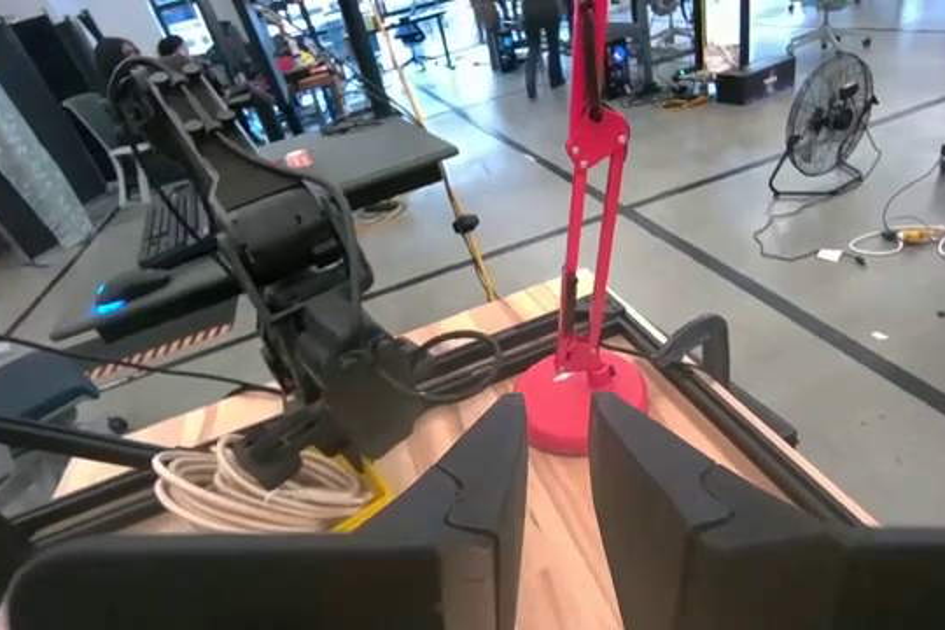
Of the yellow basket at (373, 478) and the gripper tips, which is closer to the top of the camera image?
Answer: the gripper tips
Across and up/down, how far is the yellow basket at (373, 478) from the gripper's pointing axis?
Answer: left: 12.8 cm and down: 25.1 cm
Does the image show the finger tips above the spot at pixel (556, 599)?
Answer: yes
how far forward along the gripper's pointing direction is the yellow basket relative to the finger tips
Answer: 32.1 cm
